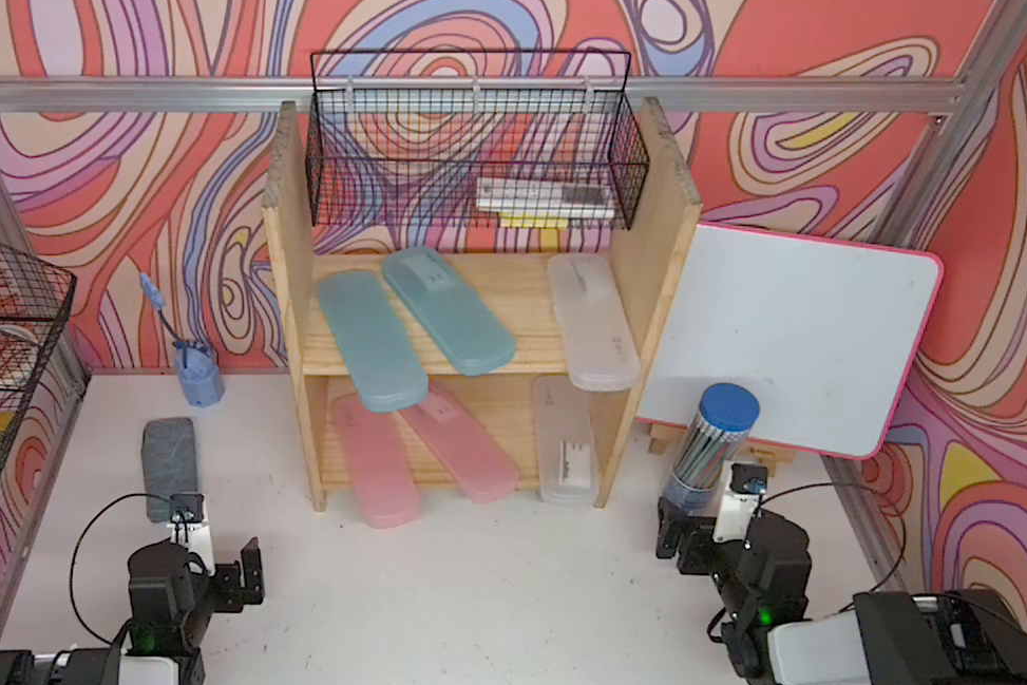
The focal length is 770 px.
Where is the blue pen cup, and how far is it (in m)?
(203, 382), 1.144 m
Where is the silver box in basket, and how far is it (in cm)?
(515, 194), 82.4 cm
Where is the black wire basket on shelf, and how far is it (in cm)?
(476, 137), 98.2 cm
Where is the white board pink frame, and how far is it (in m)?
(823, 333), 1.039 m
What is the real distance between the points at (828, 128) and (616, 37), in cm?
30.2
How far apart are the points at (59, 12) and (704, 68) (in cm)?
74.3
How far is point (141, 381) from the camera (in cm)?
123.8
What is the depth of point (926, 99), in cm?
92.1
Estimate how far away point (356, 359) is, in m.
0.858
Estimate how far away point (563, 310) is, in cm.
89.2
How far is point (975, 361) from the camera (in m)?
0.915
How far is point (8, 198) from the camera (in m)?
1.018
